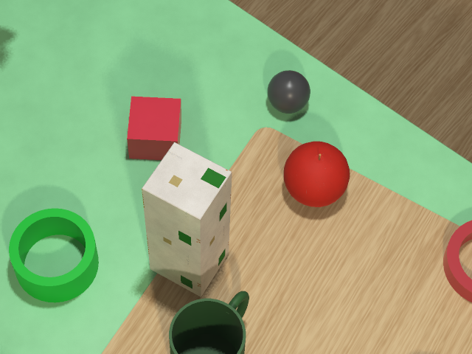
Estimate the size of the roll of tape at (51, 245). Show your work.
Actual size ≈ 10.7 cm
Edge pixels: (40, 211), (69, 299)
Apparent size = √((69 − 40)² + (299 − 211)²) = 93 px
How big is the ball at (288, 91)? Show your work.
Actual size ≈ 5.2 cm
Edge pixels: (273, 76), (303, 106)
Apparent size = √((303 − 273)² + (106 − 76)²) = 42 px
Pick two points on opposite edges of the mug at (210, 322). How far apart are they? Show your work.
Actual size ≈ 7.5 cm
Edge pixels: (172, 322), (243, 322)
Apparent size = 243 − 172 = 71 px
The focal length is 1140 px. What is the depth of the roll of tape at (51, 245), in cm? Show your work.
Depth = focal length × actual size / apparent size = 1140 × 10.7 / 93 = 131.2 cm
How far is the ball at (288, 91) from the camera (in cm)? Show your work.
Depth = focal length × actual size / apparent size = 1140 × 5.2 / 42 = 141.1 cm
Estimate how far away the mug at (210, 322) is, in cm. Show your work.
Depth = focal length × actual size / apparent size = 1140 × 7.5 / 71 = 120.4 cm
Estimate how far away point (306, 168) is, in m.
1.327
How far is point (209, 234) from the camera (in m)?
1.214
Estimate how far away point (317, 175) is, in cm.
132.4
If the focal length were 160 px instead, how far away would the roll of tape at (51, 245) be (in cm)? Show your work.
Depth = focal length × actual size / apparent size = 160 × 10.7 / 93 = 18.4 cm
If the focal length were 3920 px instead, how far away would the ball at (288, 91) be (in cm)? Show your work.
Depth = focal length × actual size / apparent size = 3920 × 5.2 / 42 = 485.3 cm
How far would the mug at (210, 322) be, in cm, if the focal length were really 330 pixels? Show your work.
Depth = focal length × actual size / apparent size = 330 × 7.5 / 71 = 34.9 cm
